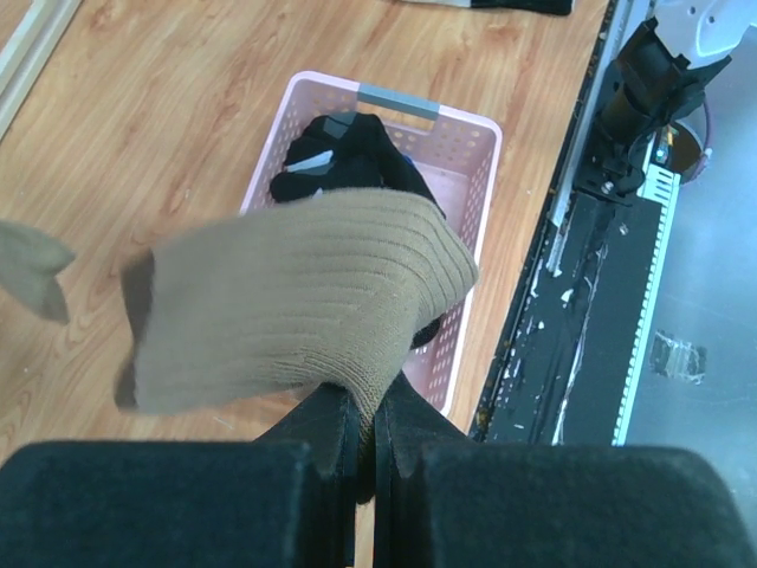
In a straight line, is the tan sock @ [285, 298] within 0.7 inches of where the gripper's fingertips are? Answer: No
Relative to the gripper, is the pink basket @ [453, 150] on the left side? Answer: No
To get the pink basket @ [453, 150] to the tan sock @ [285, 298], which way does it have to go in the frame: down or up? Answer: Down
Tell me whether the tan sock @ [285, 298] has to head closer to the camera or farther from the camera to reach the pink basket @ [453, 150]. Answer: Farther
